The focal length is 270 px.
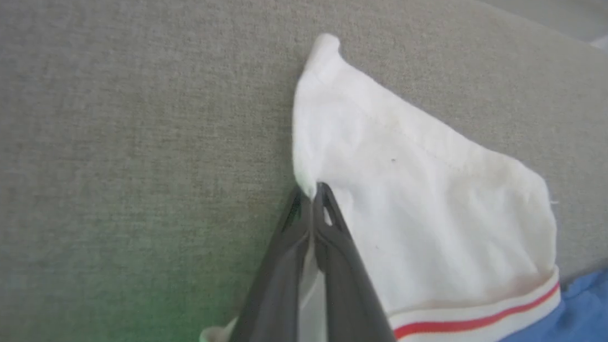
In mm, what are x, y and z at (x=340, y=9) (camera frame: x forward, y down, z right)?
(130, -78, 17)

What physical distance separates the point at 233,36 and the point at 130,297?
102mm

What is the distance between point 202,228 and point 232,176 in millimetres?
21

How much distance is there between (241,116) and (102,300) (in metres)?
0.076

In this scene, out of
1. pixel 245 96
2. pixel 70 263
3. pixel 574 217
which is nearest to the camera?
pixel 70 263

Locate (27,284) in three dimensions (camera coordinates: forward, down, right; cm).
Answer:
(7.6, 3.4, -8.3)

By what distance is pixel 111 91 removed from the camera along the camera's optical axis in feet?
0.300

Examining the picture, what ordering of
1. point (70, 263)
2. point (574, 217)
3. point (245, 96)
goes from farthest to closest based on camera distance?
point (574, 217), point (245, 96), point (70, 263)

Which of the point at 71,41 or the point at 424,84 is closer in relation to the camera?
the point at 71,41

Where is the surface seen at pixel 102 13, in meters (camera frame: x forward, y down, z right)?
(0.096, -0.058, -0.074)

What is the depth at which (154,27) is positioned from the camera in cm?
10.0

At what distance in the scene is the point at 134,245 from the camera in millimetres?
86

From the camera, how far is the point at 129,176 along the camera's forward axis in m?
0.089

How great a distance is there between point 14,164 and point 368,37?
0.480 feet

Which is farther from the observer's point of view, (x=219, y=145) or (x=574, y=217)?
(x=574, y=217)

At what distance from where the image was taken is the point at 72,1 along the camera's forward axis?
9.3 centimetres

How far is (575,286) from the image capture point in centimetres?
14.6

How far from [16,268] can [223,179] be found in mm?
67

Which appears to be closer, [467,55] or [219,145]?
[219,145]

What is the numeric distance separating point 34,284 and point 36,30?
8.5 centimetres

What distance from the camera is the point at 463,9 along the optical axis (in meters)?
0.163

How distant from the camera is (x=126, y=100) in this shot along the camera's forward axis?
0.092m

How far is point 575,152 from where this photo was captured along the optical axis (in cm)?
16.9
